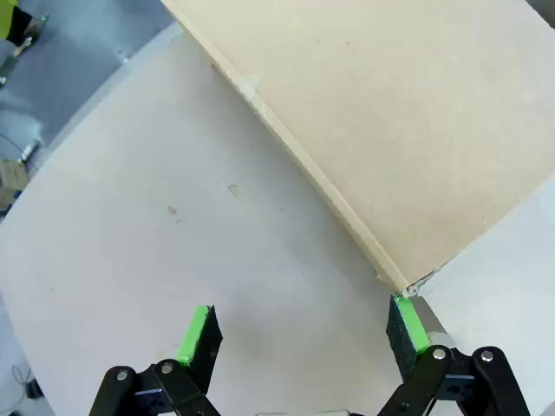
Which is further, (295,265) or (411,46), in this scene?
(295,265)

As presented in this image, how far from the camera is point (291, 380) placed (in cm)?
22.7

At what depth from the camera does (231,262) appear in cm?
24.8

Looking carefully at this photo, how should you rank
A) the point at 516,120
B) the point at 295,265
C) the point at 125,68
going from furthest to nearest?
the point at 125,68
the point at 295,265
the point at 516,120

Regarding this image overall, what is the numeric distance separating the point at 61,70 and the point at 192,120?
6.654ft

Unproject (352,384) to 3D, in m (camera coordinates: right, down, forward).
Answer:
(0.059, 0.135, 0.217)

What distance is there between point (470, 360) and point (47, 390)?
443 mm

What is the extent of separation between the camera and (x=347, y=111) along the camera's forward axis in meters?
0.137

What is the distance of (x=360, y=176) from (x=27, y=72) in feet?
8.692

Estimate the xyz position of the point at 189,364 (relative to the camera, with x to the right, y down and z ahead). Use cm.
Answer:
(-3.0, 5.3, 9.7)

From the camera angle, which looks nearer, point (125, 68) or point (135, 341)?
point (135, 341)

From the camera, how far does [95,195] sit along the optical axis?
0.935ft

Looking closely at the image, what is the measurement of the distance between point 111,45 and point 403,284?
1986 mm

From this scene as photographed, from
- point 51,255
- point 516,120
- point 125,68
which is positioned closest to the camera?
point 516,120

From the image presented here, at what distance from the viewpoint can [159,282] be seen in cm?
25.8

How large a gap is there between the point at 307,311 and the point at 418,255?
0.419ft

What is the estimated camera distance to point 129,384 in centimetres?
8.5

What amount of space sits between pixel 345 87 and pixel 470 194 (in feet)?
0.248

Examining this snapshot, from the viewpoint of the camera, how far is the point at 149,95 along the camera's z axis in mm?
287

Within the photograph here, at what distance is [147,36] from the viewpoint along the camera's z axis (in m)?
1.436

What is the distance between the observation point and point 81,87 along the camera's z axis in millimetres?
1493

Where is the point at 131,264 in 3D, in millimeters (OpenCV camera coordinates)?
(-135, 48, 266)
